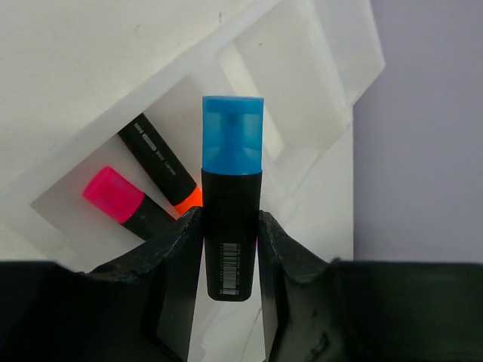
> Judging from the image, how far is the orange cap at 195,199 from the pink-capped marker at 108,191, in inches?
I get 2.7 in.
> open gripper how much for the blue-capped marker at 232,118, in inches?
Somewhere near 1.0 in.
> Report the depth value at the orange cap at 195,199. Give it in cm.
Looks like 23.9 cm.
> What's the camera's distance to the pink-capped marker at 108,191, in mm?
Close to 191 mm.
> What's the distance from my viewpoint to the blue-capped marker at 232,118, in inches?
The blue-capped marker at 232,118 sits about 4.7 in away.
